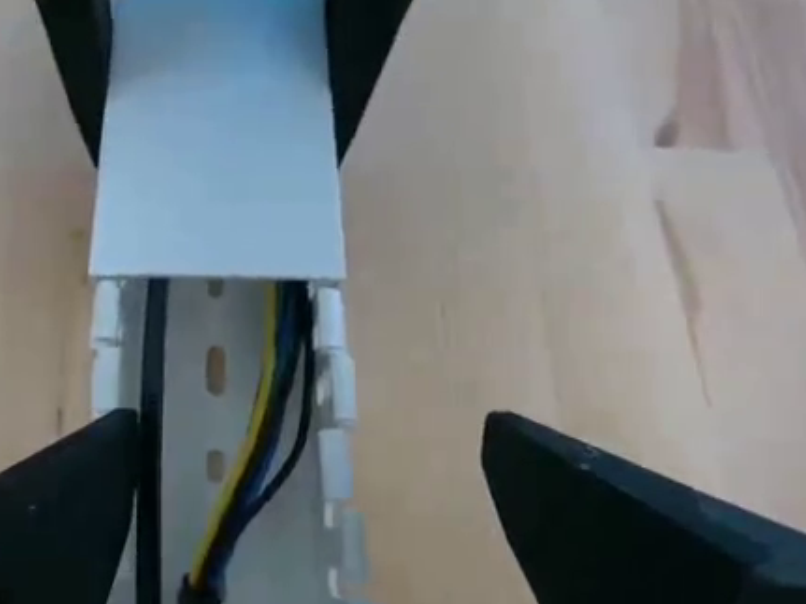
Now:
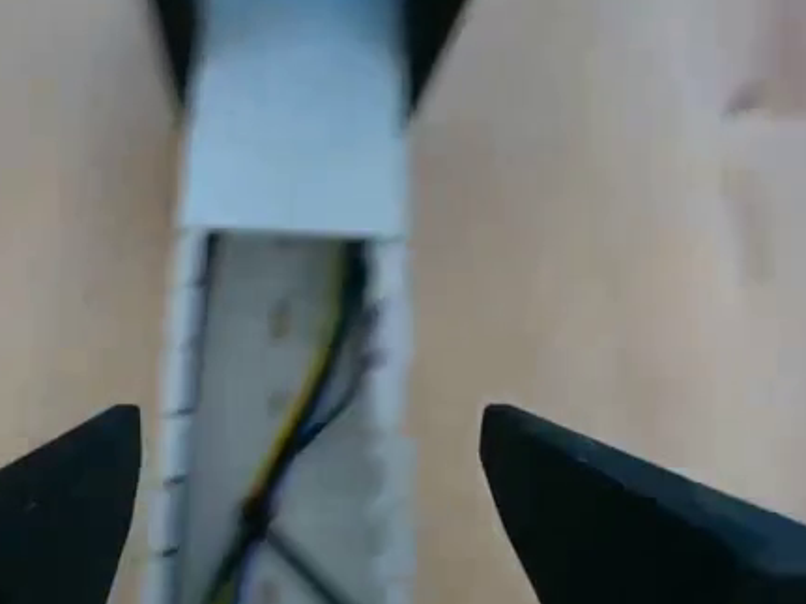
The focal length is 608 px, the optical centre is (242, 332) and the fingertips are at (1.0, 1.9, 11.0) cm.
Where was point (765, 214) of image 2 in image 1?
[697, 242]
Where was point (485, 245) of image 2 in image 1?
[419, 279]
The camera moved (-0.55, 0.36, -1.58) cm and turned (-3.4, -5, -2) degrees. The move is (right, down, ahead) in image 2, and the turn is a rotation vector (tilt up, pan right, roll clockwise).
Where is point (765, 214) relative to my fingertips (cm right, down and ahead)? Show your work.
Same point in image 1: (697, 242)
Lens distortion: small
Corrected for the turn = (697, 242) rotated by (3.4, 5, 2) degrees = (795, 215)
Parallax in x = 795 − 765 = 30 px
Pixels from centre = 795 − 242 = 553 px
Depth = (focal length × move right − pixels from centre × move ahead) / parallax = (608 × (-0.55) − 553 × (-1.58)) / 30 = (-334.4 − (-873.74)) / 30 = 539.34 / 30 = 18.0 cm
Right of the camera ≈ 15.7 cm
Down from the camera ≈ -3.5 cm
Offset = (right, down, depth) − fingertips = (15.7, -3.5, 18.0) − (1.0, 1.9, 11.0) = (14.7, -5.4, 7.0) cm
Would closing now pinch that exact spot? no
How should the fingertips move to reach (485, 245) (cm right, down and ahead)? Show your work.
Same point in image 1: (419, 279)
Lens distortion: small
Corrected for the turn = (419, 279) rotated by (3.4, 5, 2) degrees = (482, 248)
Parallax in x = 482 − 485 = -3 px, too small to triangulate
Depth ≈ 18.0 cm
Right of the camera = (x − centre x) × depth / focal length = (485 − 242) × 18.0 / 608 = 7.2 cm
Down from the camera = (y − centre y) × depth / focal length = (245 − 332) × 18.0 / 608 = -2.6 cm
Offset = (right, down, depth) − fingertips = (7.2, -2.6, 18.0) − (1.0, 1.9, 11.0) = (6.2, -4.5, 7.0) cm
Would closing now pinch that exact spot? no
